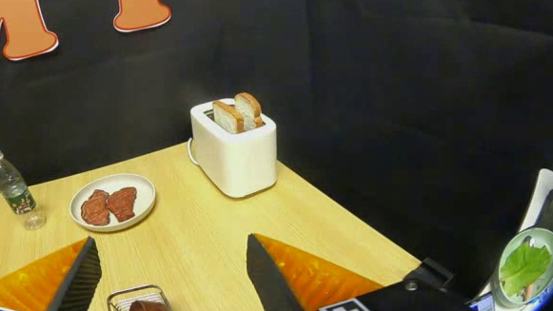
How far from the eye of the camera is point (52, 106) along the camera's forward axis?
25.09 inches

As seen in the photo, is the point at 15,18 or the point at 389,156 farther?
the point at 389,156

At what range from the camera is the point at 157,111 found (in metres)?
0.83

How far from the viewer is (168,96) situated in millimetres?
828

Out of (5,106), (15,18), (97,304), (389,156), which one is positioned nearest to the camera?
(97,304)

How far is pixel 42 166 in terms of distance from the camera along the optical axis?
69.3cm

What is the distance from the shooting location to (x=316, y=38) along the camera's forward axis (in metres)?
0.96

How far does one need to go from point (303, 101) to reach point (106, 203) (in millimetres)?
783

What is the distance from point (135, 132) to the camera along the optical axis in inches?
32.16

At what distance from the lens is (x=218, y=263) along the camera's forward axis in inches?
18.32

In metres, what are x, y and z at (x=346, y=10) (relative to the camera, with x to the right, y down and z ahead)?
(0.248, -0.466, 0.818)

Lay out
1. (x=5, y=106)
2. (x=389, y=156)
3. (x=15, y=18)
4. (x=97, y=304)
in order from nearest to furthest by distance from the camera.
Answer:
(x=97, y=304) < (x=15, y=18) < (x=5, y=106) < (x=389, y=156)

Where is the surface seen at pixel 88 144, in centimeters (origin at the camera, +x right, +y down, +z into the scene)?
(-52.8, -2.4, 74.6)

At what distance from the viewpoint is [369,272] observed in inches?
17.13

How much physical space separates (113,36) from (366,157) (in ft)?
2.89

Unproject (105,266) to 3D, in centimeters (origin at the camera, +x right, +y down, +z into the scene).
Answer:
(-27.0, 23.4, 43.7)

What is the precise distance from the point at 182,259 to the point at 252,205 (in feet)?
0.60

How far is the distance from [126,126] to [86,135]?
0.12 metres

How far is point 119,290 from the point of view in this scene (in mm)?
396

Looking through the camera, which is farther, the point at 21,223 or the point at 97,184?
the point at 97,184

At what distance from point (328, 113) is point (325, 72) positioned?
0.16 metres

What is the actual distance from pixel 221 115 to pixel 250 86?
0.41 metres

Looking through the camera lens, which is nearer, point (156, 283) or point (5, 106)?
point (156, 283)
